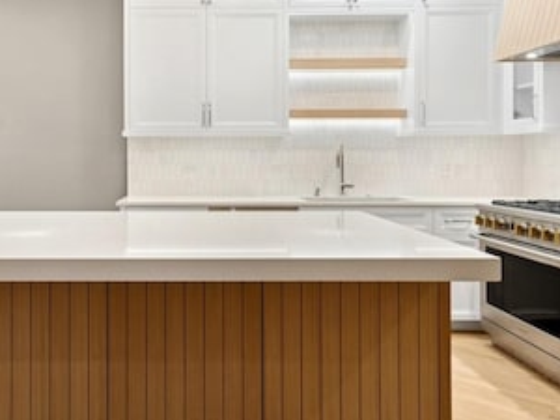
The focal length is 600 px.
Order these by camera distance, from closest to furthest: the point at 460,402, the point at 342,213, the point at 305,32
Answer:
1. the point at 342,213
2. the point at 460,402
3. the point at 305,32

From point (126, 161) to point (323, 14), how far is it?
6.38ft

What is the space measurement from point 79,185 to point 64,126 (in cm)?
51

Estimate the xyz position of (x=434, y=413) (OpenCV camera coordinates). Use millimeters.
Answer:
(457, 615, 1943)

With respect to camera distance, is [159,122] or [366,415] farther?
[159,122]

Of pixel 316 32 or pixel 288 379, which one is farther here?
pixel 316 32

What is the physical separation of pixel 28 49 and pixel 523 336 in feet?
13.5

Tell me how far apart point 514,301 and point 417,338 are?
2.14m

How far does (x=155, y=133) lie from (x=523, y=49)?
97.9 inches

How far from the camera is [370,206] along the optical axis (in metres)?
4.21

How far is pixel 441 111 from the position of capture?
454cm

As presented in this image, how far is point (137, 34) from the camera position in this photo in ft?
13.9

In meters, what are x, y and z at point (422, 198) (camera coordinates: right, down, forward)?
(1.05, -0.10, 4.68)

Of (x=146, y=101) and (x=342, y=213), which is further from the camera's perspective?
(x=146, y=101)

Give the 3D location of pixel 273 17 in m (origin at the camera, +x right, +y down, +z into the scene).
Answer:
(-0.06, -1.43, 4.37)

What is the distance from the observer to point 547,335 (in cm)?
348

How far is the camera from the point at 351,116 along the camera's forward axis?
4481mm

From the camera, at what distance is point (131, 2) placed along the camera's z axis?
4243 millimetres

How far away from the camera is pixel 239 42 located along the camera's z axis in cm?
435

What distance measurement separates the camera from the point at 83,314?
1819 mm

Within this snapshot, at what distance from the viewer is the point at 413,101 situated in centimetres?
453

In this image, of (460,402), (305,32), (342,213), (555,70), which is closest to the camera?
(342,213)

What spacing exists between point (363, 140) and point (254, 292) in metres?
3.14
